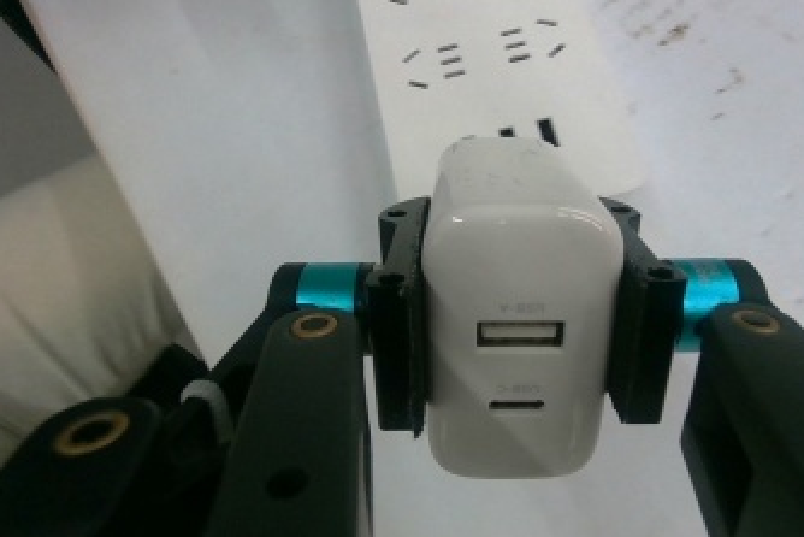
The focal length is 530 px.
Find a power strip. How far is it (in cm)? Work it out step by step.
Position in the image: (489, 61)
Edges: (377, 89), (618, 86)
Apparent size = √((618 − 377)² + (89 − 86)²) = 241 px
Actual size ≈ 8.9 cm
Distance from the camera = focal length × actual size / apparent size = 530 × 8.9 / 241 = 19.6 cm
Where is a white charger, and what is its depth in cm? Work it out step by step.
Position in the image: (523, 234)
Edges: (427, 307), (612, 307)
Apparent size = 612 − 427 = 185 px
Actual size ≈ 3.2 cm
Distance from the camera = focal length × actual size / apparent size = 530 × 3.2 / 185 = 9.2 cm
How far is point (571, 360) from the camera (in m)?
0.09
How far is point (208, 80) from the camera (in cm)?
24.4
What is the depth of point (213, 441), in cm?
6.8
